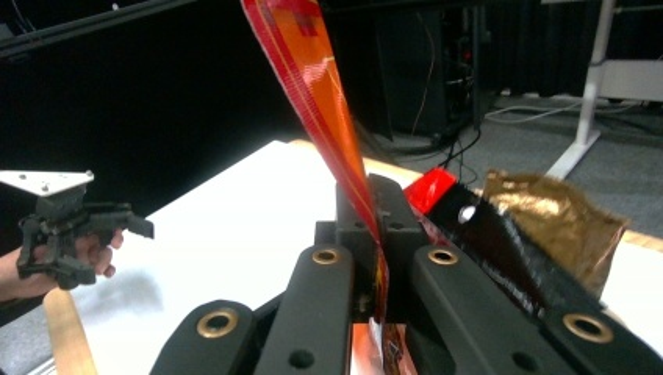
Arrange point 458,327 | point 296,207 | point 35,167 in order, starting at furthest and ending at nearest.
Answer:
1. point 35,167
2. point 296,207
3. point 458,327

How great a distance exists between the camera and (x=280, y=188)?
65.3cm

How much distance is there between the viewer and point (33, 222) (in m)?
0.395

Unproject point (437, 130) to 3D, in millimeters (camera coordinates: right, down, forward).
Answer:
(549, -292, 1755)

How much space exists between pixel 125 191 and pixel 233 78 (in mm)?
611

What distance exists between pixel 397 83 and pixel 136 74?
3.508 ft

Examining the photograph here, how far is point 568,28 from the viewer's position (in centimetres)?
172.3

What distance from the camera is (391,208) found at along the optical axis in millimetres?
89

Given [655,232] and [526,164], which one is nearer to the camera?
[655,232]

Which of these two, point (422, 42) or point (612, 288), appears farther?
point (422, 42)

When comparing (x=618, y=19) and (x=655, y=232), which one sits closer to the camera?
(x=655, y=232)

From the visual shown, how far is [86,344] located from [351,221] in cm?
55.0

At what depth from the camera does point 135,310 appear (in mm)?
477

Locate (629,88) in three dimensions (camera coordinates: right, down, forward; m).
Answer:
(1.165, -0.385, 1.317)

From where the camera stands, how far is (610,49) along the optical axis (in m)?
1.492

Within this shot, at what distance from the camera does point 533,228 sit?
0.231 m

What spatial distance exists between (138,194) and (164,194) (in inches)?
3.84

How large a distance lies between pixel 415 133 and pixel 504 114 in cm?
58.8

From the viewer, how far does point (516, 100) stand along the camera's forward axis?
2017 mm

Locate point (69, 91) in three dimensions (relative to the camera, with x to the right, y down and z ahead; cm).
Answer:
(-80.0, -29.3, 103.2)

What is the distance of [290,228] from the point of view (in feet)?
1.790

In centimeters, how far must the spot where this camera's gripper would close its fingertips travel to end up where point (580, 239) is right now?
17.3

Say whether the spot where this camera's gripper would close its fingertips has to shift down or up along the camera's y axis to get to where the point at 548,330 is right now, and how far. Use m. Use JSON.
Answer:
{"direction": "down", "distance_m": 0.017}

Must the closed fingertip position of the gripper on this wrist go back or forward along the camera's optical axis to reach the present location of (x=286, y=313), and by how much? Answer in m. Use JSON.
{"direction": "back", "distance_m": 0.056}

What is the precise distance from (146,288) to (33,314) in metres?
1.408

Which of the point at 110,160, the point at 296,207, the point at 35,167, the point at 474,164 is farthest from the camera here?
the point at 474,164

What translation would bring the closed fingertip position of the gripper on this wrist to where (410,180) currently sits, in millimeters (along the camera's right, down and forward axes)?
(128, -18, 471)
